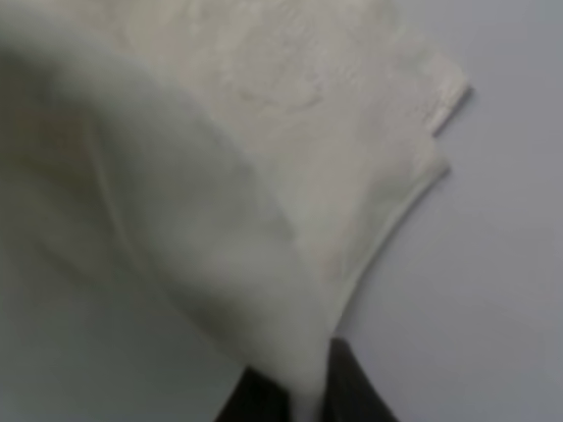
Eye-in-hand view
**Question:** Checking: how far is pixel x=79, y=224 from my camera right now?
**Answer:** It's 0.202 m away.

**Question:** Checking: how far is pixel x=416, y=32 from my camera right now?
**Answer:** It's 0.244 m away.

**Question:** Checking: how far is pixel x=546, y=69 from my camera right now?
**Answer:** It's 0.267 m away.

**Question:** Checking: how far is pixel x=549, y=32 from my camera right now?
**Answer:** It's 0.268 m away.

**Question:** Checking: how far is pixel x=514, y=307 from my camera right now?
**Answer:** It's 0.255 m away.

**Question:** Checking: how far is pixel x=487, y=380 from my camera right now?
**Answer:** It's 0.248 m away.

